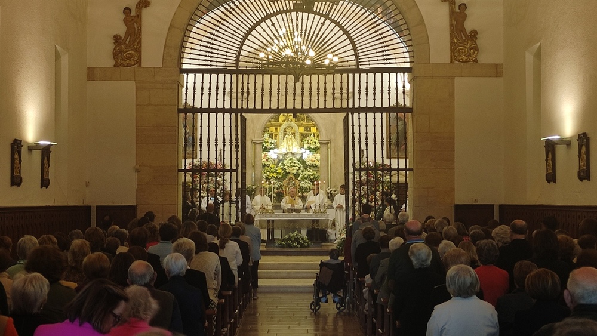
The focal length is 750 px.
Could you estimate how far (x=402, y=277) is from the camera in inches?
250

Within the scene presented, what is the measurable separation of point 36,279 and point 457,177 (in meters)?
11.2

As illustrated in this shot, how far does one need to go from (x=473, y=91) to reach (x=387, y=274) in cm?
824

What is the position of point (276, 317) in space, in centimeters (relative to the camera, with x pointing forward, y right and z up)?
(1034, -30, -205)

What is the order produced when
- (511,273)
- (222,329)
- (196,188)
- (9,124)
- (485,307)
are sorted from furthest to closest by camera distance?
(196,188) > (9,124) > (222,329) > (511,273) > (485,307)

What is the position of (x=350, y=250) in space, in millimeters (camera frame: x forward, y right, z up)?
(11102, 762, -1215)

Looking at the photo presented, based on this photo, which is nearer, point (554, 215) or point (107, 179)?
point (554, 215)

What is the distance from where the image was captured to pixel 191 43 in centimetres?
1480

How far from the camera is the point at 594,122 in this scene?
10.3m

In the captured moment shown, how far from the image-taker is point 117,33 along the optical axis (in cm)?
1438

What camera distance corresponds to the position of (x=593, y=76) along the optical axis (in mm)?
10359

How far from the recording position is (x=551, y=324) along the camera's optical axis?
10.0ft

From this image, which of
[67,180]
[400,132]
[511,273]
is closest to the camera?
[511,273]

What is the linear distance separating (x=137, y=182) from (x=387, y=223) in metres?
4.99

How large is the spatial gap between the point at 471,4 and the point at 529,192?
384 cm

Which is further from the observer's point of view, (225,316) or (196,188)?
(196,188)

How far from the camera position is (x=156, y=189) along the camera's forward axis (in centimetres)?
1430

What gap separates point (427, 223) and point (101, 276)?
601 cm

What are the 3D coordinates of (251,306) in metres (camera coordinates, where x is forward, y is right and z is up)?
(11.32, -0.71, -2.08)

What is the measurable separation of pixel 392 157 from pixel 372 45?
832 cm

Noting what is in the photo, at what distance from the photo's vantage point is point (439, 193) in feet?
47.0

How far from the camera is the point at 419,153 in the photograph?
14320 mm

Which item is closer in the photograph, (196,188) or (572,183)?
(572,183)
